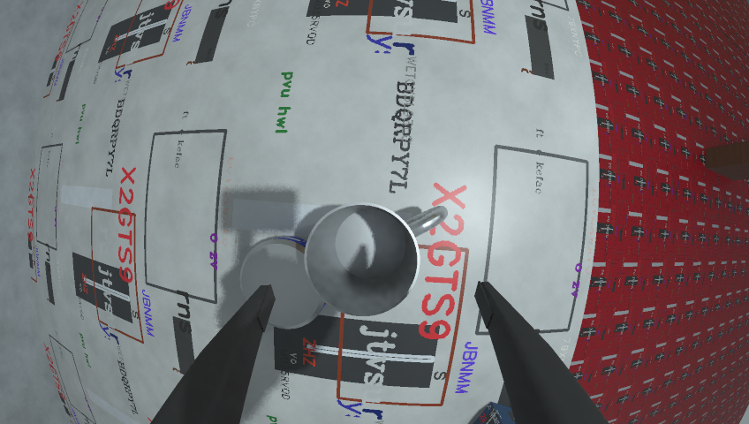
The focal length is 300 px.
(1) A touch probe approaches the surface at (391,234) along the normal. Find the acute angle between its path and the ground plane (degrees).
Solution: 90°
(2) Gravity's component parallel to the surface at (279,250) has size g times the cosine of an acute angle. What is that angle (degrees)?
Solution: 90°
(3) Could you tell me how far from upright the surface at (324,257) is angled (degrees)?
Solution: 2°
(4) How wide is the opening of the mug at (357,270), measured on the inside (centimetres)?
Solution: 7.1 centimeters
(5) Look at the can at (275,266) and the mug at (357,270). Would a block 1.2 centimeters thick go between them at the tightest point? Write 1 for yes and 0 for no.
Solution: 0
